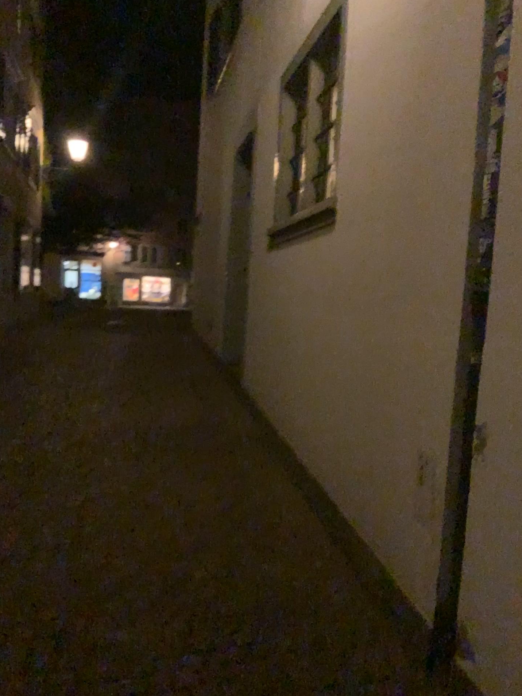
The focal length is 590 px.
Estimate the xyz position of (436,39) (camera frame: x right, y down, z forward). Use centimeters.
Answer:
(68, -120, 227)

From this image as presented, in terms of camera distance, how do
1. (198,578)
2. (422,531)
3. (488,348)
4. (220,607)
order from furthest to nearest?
1. (198,578)
2. (220,607)
3. (422,531)
4. (488,348)

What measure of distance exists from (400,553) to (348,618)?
0.44m

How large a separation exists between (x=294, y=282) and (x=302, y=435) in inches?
44.9

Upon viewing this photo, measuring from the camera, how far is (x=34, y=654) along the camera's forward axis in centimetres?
231

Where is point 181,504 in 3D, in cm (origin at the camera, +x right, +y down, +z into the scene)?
(-50, 99, 372)

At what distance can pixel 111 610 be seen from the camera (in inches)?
102

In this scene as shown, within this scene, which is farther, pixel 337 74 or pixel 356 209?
pixel 337 74

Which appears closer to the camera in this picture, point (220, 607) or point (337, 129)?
point (220, 607)

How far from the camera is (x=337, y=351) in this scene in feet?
10.6

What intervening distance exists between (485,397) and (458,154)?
89cm

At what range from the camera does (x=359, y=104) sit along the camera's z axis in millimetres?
3085

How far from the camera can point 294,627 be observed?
2.53m

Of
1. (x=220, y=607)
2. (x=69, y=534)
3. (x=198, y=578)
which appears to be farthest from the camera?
(x=69, y=534)

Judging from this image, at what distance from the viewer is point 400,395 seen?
8.14 feet

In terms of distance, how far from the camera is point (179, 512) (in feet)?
11.8

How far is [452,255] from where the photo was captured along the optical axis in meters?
2.13

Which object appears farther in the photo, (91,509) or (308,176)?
(308,176)

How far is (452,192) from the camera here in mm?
2131

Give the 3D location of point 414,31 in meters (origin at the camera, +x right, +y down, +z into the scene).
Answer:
(0.65, -1.34, 2.46)

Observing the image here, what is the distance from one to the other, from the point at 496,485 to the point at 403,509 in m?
0.66

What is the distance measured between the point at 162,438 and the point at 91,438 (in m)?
0.59

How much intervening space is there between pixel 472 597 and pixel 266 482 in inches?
91.2
